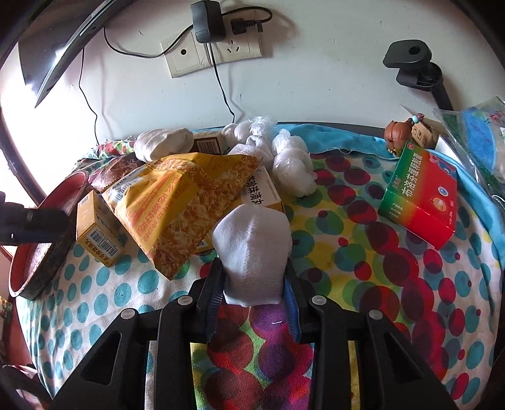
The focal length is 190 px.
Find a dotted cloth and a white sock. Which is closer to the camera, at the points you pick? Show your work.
Dotted cloth: at (358, 259), depth ~ 12.4 cm
White sock: at (251, 239), depth ~ 9.6 cm
Compare the depths: 9.6 < 12.4
Answer: white sock
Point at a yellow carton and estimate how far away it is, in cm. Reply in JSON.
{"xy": [97, 232], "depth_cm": 14.0}
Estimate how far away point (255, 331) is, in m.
0.107
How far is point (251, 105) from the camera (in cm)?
29.6
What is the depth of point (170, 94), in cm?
29.9
